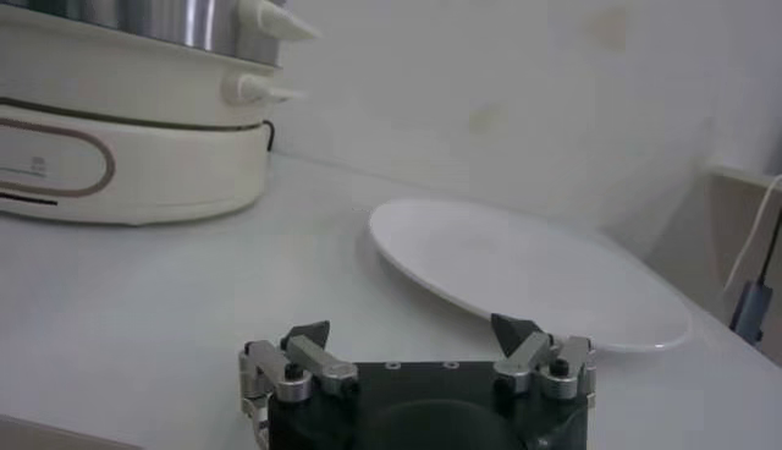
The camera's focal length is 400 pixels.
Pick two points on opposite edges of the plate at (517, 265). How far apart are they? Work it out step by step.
Actual size ≈ 29.1 cm
Edges: (371, 230), (689, 315)
Size in the image = sqrt((689 - 371)^2 + (315 - 230)^2) = 329 px
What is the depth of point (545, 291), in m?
0.40
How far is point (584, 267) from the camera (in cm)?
46.5
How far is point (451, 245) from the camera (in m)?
0.45
